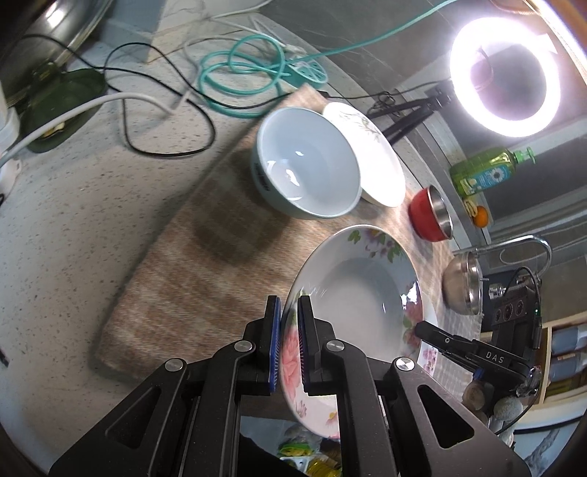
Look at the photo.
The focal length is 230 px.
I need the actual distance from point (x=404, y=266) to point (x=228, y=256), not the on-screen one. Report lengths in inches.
The distance from point (x=404, y=266) to point (x=228, y=256) is 6.5 inches.

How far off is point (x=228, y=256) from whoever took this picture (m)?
The estimated depth of point (x=228, y=256) from the camera is 0.186 metres.

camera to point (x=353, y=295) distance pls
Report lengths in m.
In camera coordinates, point (x=353, y=295) has a depth of 0.187 metres.

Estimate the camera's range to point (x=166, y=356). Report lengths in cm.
Relative to the camera, point (x=166, y=356) sits at a depth of 13.9 centimetres.

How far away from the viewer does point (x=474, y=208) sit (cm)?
The estimated depth of point (x=474, y=208) from the camera is 51.0 centimetres.

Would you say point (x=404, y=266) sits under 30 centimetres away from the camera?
yes

